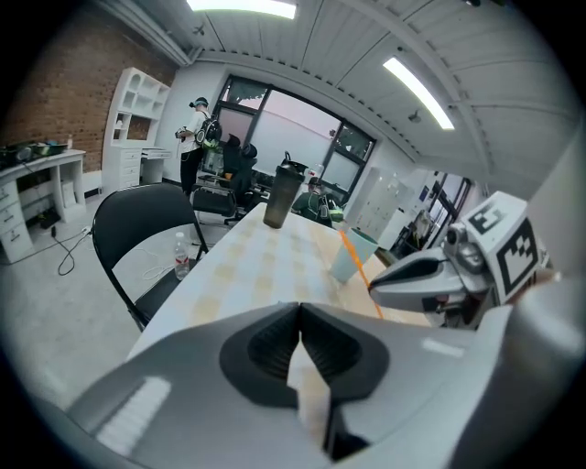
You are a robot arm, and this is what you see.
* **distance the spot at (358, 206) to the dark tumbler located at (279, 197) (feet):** 9.3
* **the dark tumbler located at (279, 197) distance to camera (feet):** 1.3
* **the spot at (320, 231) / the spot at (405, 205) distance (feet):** 12.5
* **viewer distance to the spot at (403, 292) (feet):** 0.4
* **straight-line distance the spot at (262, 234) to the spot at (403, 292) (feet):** 1.1
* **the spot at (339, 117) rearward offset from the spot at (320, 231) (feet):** 5.9
